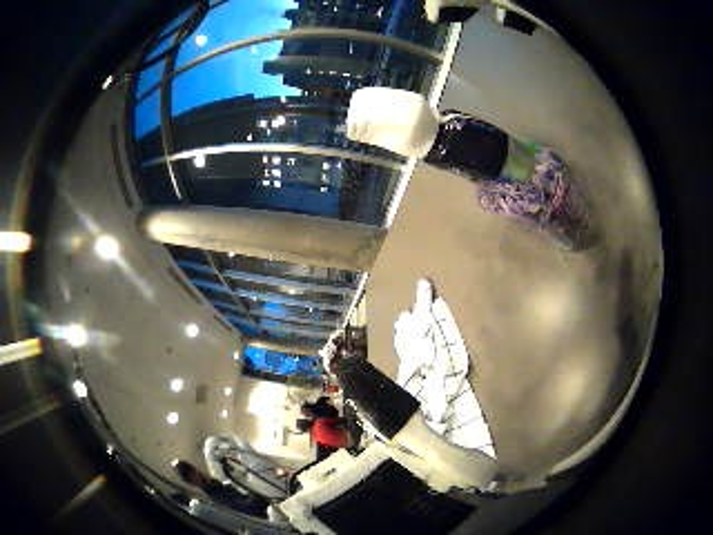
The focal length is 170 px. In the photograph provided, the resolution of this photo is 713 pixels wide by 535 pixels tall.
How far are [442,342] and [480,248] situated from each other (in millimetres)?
191

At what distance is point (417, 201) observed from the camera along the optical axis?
1.753ft

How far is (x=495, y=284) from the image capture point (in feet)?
0.715

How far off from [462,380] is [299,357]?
23.423 feet

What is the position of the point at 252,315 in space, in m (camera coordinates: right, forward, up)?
(-3.321, 4.758, -1.684)

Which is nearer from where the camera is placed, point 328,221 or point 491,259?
point 491,259

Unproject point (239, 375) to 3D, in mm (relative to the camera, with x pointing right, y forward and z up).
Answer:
(-4409, 4753, -4259)

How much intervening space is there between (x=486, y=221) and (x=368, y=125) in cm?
28.3

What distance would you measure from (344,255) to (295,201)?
193.0 cm

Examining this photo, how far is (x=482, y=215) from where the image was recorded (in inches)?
10.27

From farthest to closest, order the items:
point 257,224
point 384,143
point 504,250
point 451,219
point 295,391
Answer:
1. point 295,391
2. point 257,224
3. point 451,219
4. point 504,250
5. point 384,143

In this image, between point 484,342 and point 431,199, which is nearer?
point 484,342

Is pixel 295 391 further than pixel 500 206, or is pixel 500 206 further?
pixel 295 391

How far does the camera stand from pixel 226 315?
4.552 metres

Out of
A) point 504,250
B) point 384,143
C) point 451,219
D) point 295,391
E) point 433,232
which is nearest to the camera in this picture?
point 384,143

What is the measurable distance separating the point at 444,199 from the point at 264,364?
297.93 inches

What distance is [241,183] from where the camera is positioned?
2.654 meters

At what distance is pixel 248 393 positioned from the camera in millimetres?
4385

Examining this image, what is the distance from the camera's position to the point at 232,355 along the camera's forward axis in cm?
463.3

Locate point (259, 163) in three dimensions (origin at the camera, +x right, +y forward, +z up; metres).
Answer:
(-1.714, 2.454, 1.766)

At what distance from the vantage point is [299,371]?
551.1 cm

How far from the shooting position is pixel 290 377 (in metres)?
5.261

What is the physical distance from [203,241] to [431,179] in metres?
2.358
